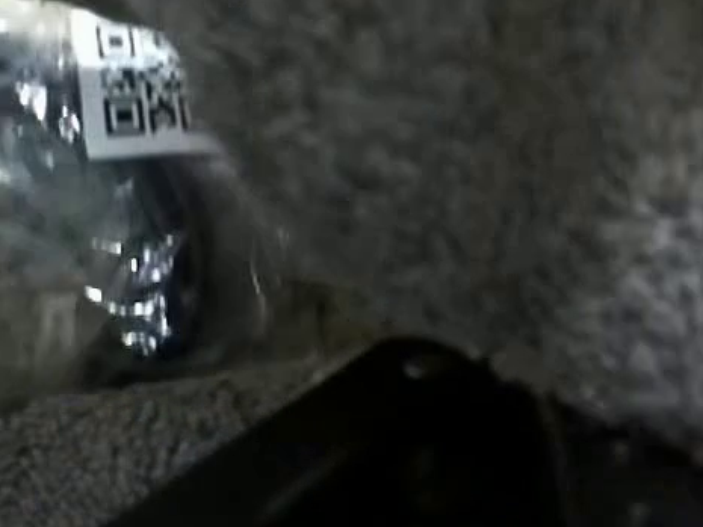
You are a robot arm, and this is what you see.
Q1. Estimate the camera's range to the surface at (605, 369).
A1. Approx. 10.1 cm.

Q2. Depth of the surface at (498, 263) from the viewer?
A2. Approx. 10.3 cm.

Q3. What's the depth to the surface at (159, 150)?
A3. Approx. 30.7 cm.

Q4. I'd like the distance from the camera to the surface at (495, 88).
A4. Approx. 9.6 cm.

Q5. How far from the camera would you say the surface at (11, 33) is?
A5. Approx. 31.3 cm.

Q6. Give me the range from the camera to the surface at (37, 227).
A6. Approx. 32.6 cm.

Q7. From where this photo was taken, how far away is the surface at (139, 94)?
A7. Approx. 30.4 cm.

